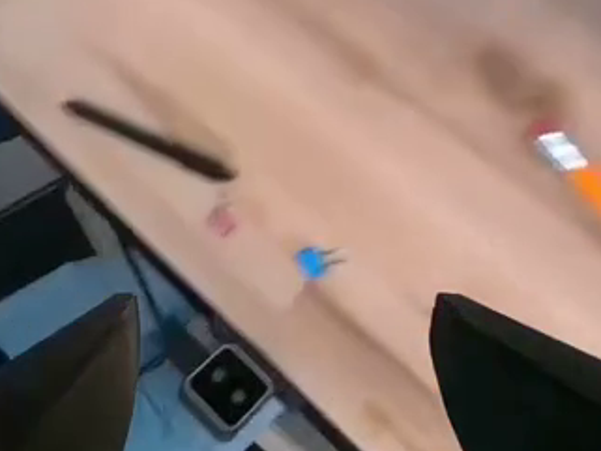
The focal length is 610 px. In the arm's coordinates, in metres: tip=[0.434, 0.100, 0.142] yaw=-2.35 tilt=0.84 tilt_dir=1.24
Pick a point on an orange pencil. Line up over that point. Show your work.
Orange pencil: pixel (600, 191)
Where the gripper would land: (590, 71)
Offset right in the picture: about 0.017 m
Offset up in the picture: about -0.038 m
Picture right, in the arm's axes = (cos(yaw), sin(yaw)) = (cos(-2.35), sin(-2.35)) = (-0.703, -0.711)
Picture up, in the arm's axes = (-sin(yaw), cos(yaw)) = (0.711, -0.703)
Move = offset right * picture right + offset up * picture up = 0.017 * (-0.703, -0.711) + (-0.038) * (0.711, -0.703) = (-0.039, 0.015) m
Goal = tip + move = (0.434, 0.100) + (-0.039, 0.015) = (0.395, 0.115) m
Length of the move = sqrt((-0.039)^2 + 0.015^2) = 0.042 m
Lined up already (within 0.02 m)? 0.042 >= 0.02, so no
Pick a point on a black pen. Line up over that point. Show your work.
Black pen: pixel (188, 156)
Where the gripper would land: (590, 71)
Offset right in the picture: about -0.175 m
Offset up in the picture: about -0.108 m
Picture right, in the arm's axes = (cos(yaw), sin(yaw)) = (cos(-2.35), sin(-2.35)) = (-0.703, -0.711)
Picture up, in the arm's axes = (-sin(yaw), cos(yaw)) = (0.711, -0.703)
Move = offset right * picture right + offset up * picture up = -0.175 * (-0.703, -0.711) + (-0.108) * (0.711, -0.703) = (0.046, 0.200) m
Goal = tip + move = (0.434, 0.100) + (0.046, 0.200) = (0.480, 0.300) m
Length of the move = sqrt(0.046^2 + 0.200^2) = 0.205 m
Lined up already (within 0.02 m)? 0.205 >= 0.02, so no
